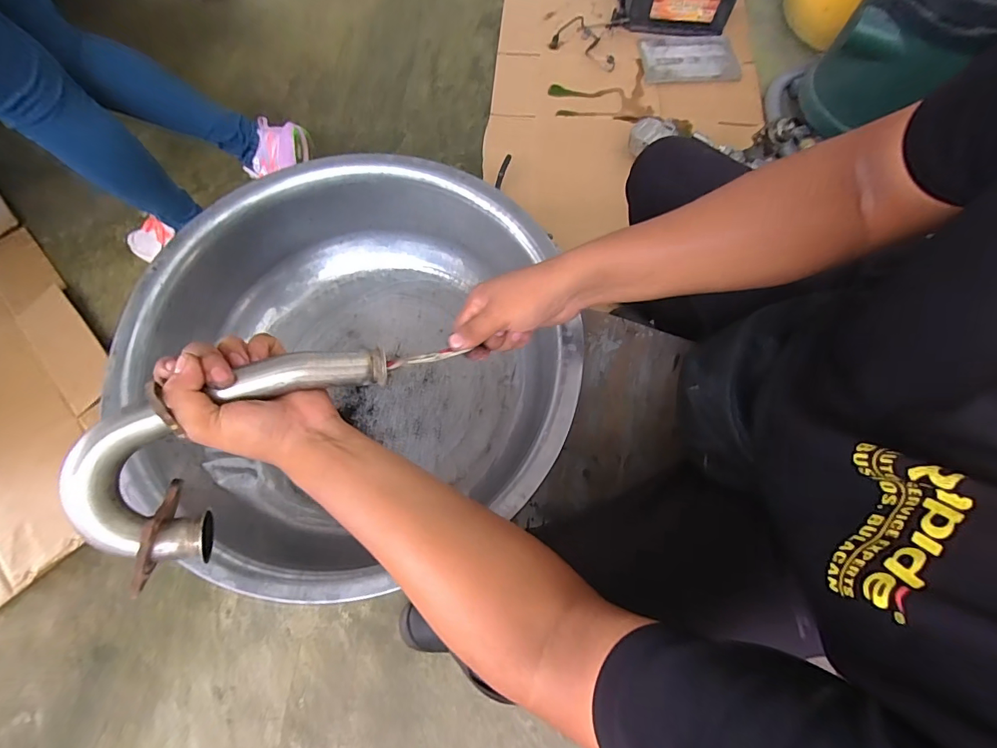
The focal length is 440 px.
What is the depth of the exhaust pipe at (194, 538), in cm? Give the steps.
Edges: (59, 497), (386, 377)
True span ≈ 26.5 cm
Span in the image = √((386 - 59)² + (497 - 377)²) = 348 px
Depth = focal length × true span / span in the image = 440 × 26.5 / 348 = 33.5 cm
